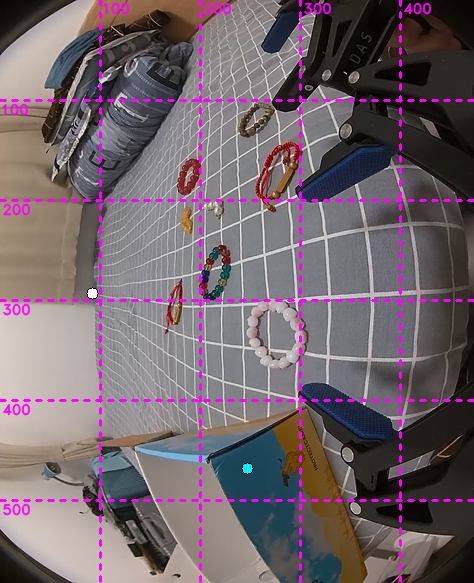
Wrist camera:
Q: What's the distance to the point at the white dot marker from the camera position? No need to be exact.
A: 104 cm
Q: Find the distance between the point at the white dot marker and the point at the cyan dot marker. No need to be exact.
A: 123 cm
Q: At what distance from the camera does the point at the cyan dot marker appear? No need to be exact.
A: 12 cm
